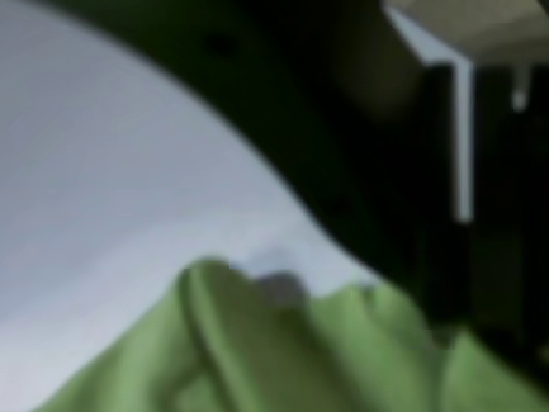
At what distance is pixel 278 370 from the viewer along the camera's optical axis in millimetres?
145

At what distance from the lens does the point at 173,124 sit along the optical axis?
246mm

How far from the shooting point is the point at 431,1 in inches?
51.96

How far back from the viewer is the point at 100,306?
227 mm

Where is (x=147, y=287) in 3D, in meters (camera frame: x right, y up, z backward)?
(-0.036, -0.024, -0.215)

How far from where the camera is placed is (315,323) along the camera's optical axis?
150 millimetres

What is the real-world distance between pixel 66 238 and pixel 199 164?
6.3cm

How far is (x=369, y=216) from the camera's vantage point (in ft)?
0.278

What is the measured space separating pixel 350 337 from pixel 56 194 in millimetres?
170

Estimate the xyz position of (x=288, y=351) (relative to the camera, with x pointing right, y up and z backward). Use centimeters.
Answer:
(0.2, -3.1, -14.8)

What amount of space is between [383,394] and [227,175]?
0.100 metres

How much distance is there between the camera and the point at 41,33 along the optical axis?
37.0cm

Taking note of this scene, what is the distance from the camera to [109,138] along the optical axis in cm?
27.3

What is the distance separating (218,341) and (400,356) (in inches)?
1.73

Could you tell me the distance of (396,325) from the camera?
13.3 cm

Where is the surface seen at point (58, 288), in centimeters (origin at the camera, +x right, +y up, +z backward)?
(-6.7, -2.7, -24.9)
